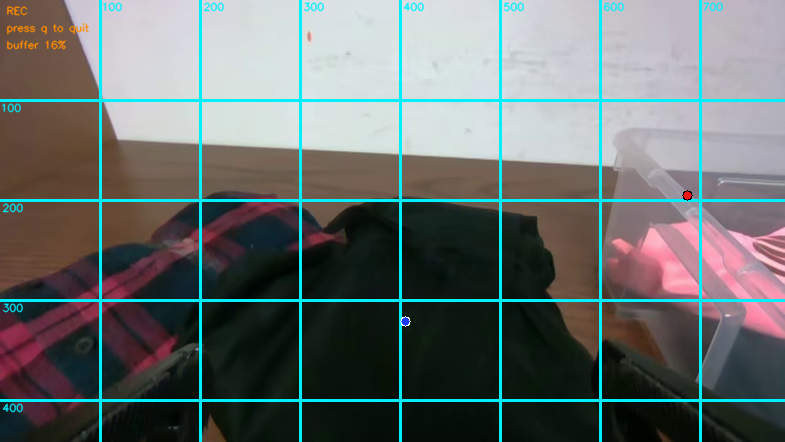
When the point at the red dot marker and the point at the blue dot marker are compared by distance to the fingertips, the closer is the point at the blue dot marker.
